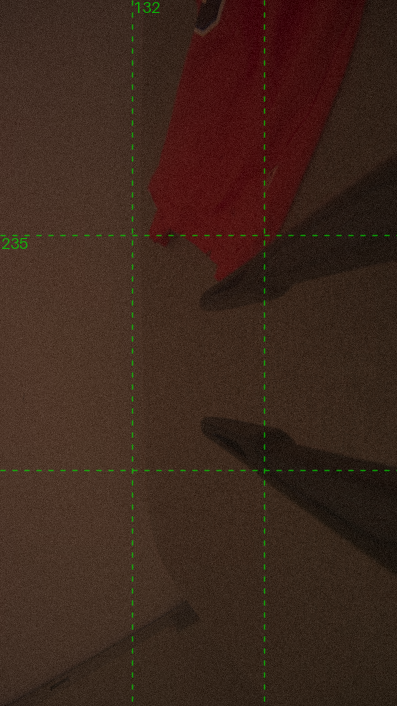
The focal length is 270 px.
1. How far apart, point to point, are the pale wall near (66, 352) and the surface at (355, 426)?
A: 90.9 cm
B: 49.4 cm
B
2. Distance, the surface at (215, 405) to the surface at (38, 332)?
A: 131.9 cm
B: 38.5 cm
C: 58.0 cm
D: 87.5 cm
B
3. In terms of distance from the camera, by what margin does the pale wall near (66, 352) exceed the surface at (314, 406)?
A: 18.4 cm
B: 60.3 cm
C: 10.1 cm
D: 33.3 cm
D
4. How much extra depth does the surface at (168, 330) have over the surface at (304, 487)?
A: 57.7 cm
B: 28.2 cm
B
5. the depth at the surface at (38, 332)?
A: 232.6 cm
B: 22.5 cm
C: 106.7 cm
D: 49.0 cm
D
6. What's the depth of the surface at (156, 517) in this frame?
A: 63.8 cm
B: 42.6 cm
B
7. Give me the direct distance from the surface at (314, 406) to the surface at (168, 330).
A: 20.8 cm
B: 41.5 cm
A
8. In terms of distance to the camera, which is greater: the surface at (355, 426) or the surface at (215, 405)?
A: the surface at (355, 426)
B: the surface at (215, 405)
B
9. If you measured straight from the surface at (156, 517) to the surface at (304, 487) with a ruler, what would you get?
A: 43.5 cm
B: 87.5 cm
A
